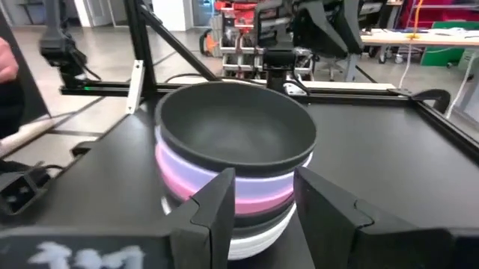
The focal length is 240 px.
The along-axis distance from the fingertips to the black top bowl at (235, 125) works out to 172 mm.
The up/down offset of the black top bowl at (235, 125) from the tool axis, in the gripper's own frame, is 32 mm down.
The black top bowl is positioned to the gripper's left.
